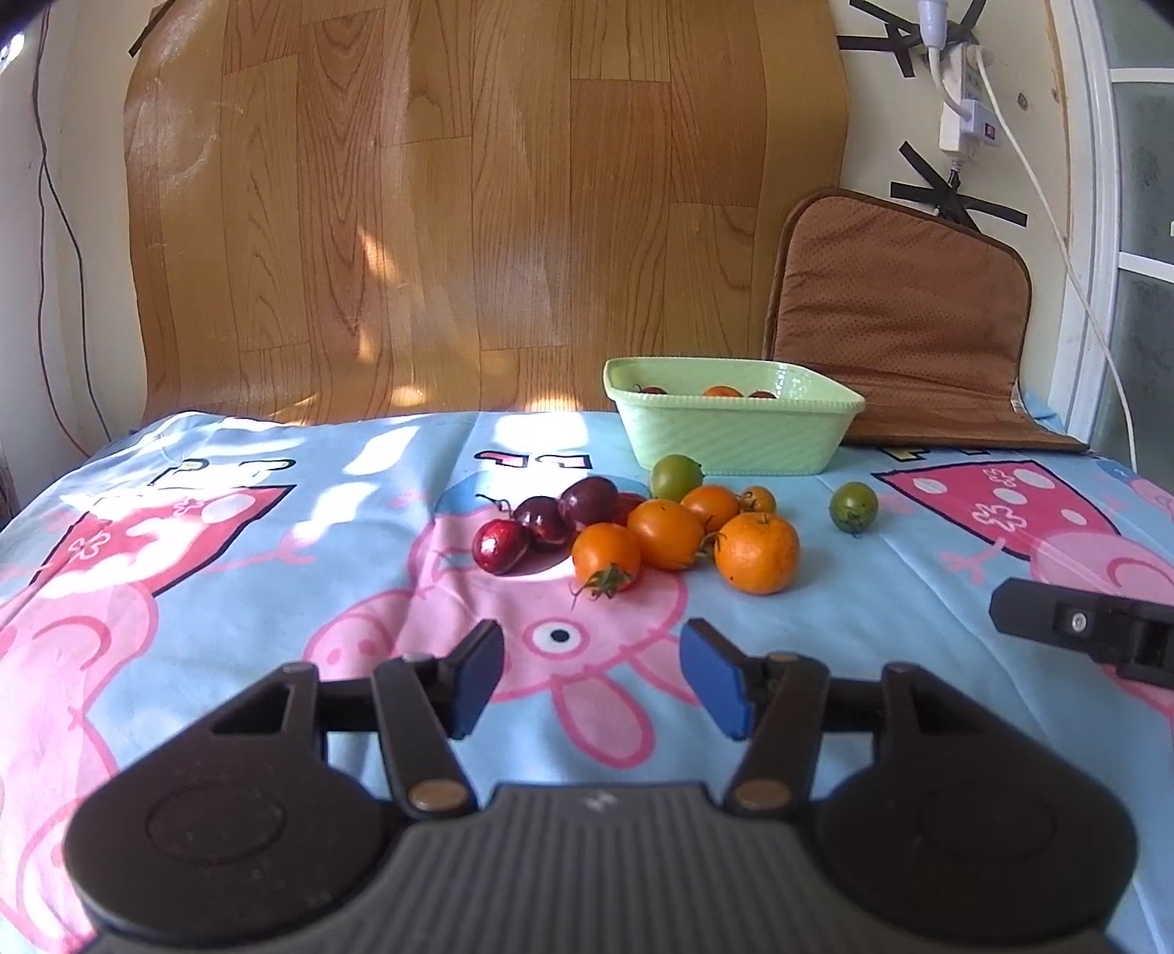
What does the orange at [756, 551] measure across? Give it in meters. 0.037
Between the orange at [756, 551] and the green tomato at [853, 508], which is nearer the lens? orange
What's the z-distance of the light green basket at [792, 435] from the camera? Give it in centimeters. 32.8
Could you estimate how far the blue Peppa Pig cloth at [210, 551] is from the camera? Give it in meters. 0.248
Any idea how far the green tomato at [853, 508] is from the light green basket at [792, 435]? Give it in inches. 3.1
